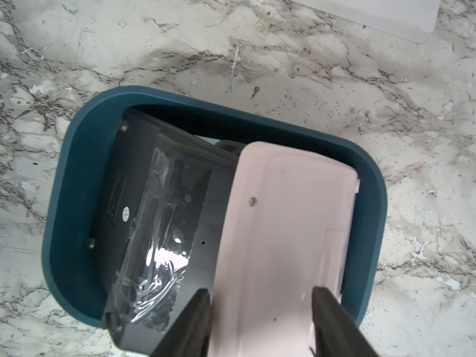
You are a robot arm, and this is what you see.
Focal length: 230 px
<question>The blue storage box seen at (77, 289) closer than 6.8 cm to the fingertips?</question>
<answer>No</answer>
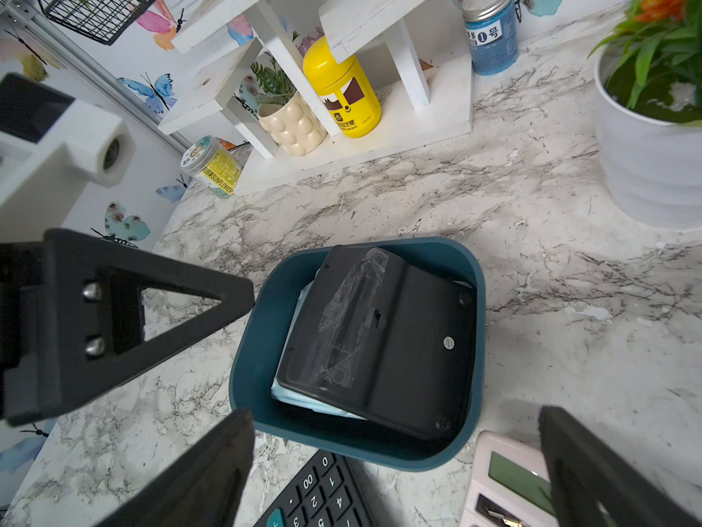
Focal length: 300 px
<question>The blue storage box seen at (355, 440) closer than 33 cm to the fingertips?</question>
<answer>Yes</answer>
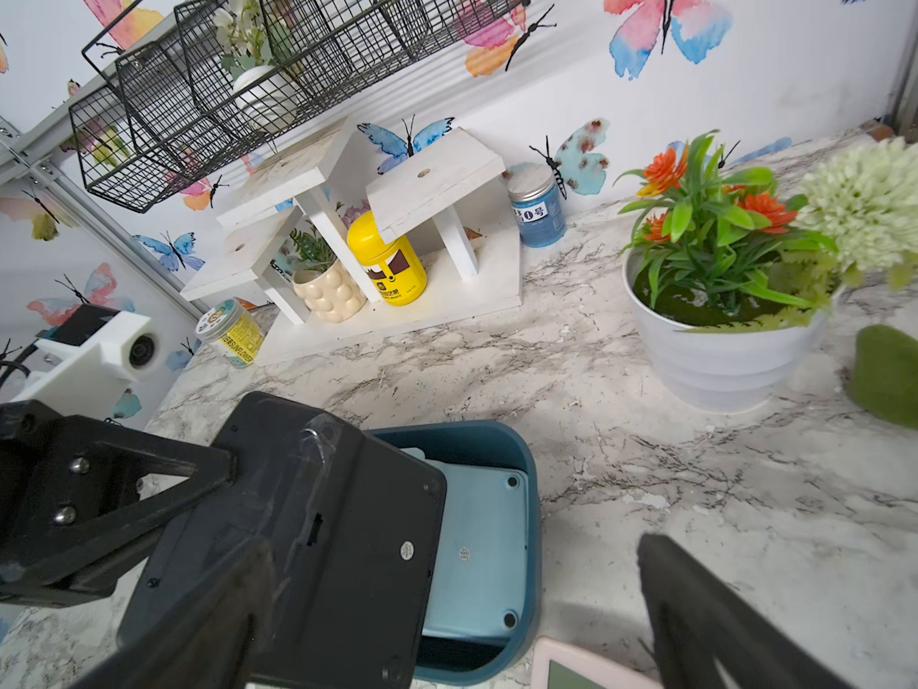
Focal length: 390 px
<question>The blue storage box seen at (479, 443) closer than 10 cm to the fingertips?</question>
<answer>No</answer>
